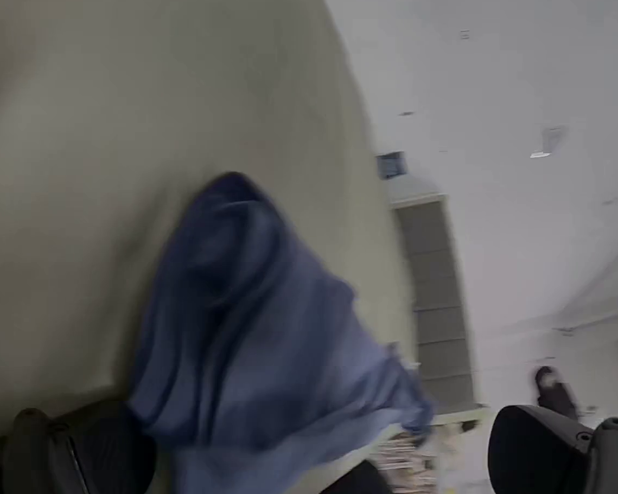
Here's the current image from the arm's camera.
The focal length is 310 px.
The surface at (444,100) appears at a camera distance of 1.2 meters.
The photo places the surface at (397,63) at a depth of 1.0 meters.
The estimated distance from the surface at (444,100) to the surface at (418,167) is 0.4 meters.
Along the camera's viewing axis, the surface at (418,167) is 1.5 meters out.
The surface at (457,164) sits 1.5 meters from the camera.
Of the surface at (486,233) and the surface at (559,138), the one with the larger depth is the surface at (486,233).
